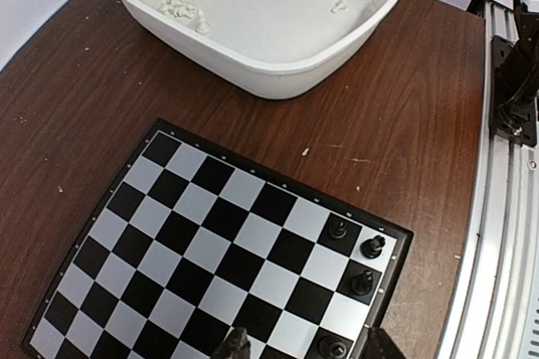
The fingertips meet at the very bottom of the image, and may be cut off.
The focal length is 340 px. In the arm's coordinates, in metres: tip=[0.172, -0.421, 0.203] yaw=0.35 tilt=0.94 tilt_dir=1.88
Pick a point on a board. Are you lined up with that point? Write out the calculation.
Board: pixel (201, 244)
Going straight down, the gripper lands at: (296, 343)
Gap right in the image ≈ -0.082 m
Gap up in the image ≈ 0.078 m
Image right, in the arm's axes = (cos(yaw), sin(yaw)) = (cos(0.35), sin(0.35)) = (0.939, 0.343)
Image up, in the arm's axes = (-sin(yaw), cos(yaw)) = (-0.343, 0.939)
Move = gap right · image right + gap up · image up = -0.082 · (0.939, 0.343) + 0.078 · (-0.343, 0.939) = (-0.104, 0.045) m
Goal = tip + move = (0.172, -0.421) + (-0.104, 0.045) = (0.068, -0.376) m
Length of the move = √((-0.104)² + 0.045²) = 0.113 m
Lined up (within 0.02 m)? 0.113 ≥ 0.02, so no
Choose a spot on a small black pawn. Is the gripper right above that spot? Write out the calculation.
Small black pawn: pixel (373, 246)
Going straight down, the gripper lands at: (296, 343)
Gap right in the image ≈ 0.059 m
Gap up in the image ≈ 0.075 m
Image right, in the arm's axes = (cos(yaw), sin(yaw)) = (cos(0.35), sin(0.35)) = (0.939, 0.343)
Image up, in the arm's axes = (-sin(yaw), cos(yaw)) = (-0.343, 0.939)
Move = gap right · image right + gap up · image up = 0.059 · (0.939, 0.343) + 0.075 · (-0.343, 0.939) = (0.030, 0.091) m
Goal = tip + move = (0.172, -0.421) + (0.030, 0.091) = (0.202, -0.330) m
Length of the move = √(0.030² + 0.091²) = 0.096 m
Lined up (within 0.02 m)? 0.096 ≥ 0.02, so no
